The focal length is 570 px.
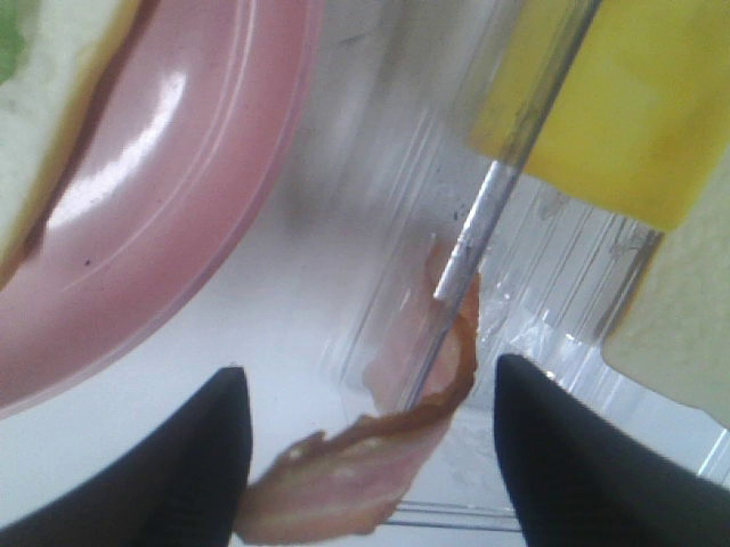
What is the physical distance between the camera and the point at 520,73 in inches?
5.68

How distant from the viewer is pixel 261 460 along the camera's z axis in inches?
7.90

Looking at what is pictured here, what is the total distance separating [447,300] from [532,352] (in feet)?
0.31

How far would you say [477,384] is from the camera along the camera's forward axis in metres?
0.22

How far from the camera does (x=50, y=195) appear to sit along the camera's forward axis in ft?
0.47

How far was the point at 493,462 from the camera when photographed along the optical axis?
23.5 centimetres

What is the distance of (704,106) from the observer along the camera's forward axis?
0.10 metres

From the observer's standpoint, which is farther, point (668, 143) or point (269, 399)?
point (269, 399)

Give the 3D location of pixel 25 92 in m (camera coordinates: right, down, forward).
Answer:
(-0.070, -0.033, 0.119)

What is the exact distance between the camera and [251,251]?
0.564ft

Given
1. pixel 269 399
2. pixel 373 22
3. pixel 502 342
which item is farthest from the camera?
pixel 502 342

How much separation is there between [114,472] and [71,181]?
0.09 m

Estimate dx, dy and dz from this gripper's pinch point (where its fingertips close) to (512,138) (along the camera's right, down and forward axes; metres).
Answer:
(0.033, -0.057, 0.011)

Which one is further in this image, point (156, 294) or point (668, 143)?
point (156, 294)

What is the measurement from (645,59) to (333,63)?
83mm

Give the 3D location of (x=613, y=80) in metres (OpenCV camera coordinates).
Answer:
(0.047, -0.033, 0.110)

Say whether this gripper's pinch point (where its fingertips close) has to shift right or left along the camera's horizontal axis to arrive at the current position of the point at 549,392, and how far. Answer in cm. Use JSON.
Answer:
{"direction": "right", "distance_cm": 3.1}

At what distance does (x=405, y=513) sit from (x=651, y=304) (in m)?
0.12

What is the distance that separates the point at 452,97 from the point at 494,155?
0.143ft

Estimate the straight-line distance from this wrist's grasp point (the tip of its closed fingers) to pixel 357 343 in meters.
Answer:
0.07

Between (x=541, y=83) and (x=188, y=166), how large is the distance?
87 mm

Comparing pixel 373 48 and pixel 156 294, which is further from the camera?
pixel 373 48

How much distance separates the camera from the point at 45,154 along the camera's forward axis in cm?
12.6

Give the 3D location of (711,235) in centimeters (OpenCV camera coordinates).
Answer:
(11.4, -0.6, 19.0)

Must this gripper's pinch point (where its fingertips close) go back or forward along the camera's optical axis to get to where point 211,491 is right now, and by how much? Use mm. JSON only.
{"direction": "back", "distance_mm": 27}

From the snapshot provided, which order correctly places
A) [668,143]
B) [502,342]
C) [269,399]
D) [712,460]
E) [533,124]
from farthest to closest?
[712,460]
[502,342]
[269,399]
[533,124]
[668,143]

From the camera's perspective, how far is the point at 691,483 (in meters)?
0.07
